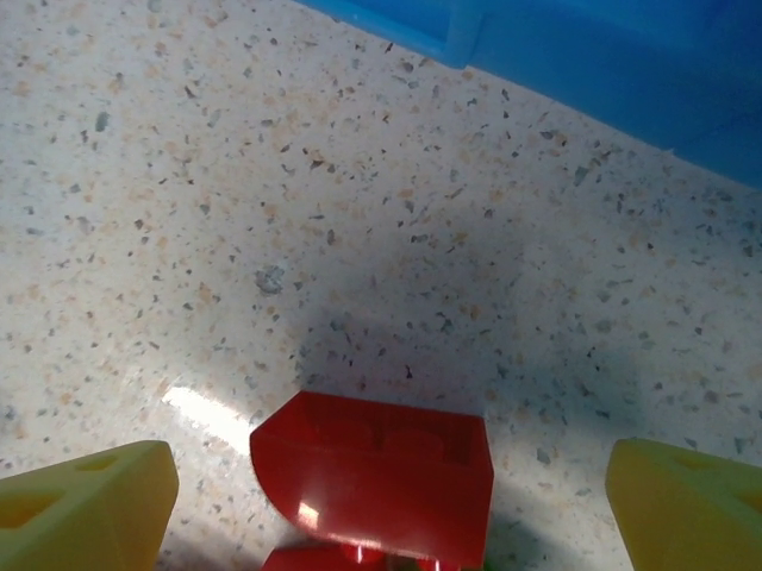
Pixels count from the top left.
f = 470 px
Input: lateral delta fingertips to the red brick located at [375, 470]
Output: 0.3 centimetres left, roughly.
